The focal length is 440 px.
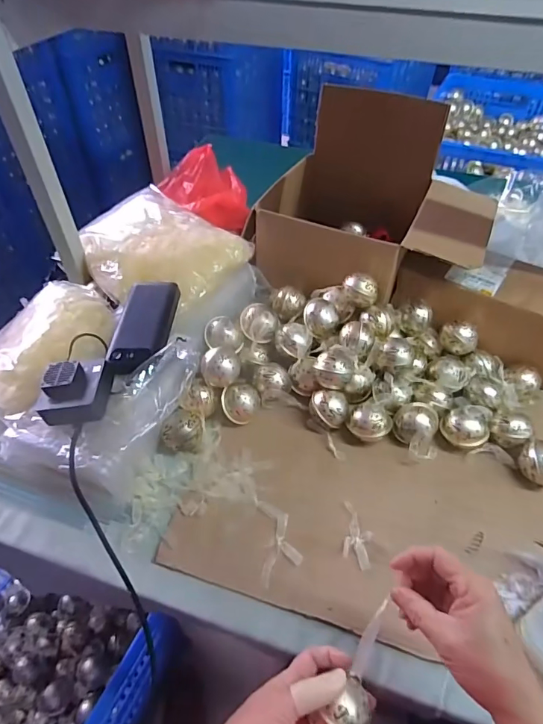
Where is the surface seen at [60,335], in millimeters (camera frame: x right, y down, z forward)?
(-289, -36, 603)

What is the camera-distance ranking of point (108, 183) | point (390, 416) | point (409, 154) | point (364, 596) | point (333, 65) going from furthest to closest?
point (108, 183) → point (333, 65) → point (409, 154) → point (390, 416) → point (364, 596)

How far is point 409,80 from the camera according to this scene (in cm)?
209.1

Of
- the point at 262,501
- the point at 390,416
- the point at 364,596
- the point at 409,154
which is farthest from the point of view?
the point at 409,154

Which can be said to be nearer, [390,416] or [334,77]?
[390,416]

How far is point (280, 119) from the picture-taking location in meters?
2.332

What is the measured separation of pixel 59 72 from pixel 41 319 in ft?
5.997

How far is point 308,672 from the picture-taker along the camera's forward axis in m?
0.406

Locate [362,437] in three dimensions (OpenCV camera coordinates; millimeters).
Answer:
(125, 103, 605)

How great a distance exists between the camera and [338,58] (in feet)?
6.415

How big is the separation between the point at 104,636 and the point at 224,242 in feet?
3.088

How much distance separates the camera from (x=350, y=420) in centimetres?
61.3

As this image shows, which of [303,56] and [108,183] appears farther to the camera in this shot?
[108,183]

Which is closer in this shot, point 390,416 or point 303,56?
point 390,416

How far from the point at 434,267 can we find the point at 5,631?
3.827 feet

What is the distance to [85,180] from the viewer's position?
2.193m

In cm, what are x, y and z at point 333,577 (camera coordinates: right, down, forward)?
(7.0, 24.6, 50.4)

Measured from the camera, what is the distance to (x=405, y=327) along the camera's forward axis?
690 mm

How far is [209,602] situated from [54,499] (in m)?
0.224

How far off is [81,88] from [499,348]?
2225 mm

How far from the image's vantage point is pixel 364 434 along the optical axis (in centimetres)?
60.2

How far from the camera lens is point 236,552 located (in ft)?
1.713

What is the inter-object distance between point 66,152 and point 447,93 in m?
1.722
